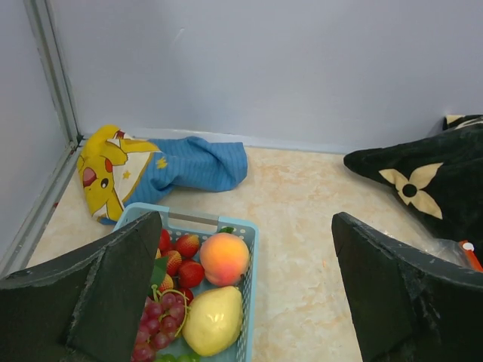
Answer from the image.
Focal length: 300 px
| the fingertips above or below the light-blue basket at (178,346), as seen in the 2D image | above |
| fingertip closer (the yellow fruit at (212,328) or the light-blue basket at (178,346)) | yellow fruit |
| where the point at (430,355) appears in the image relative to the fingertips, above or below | below |
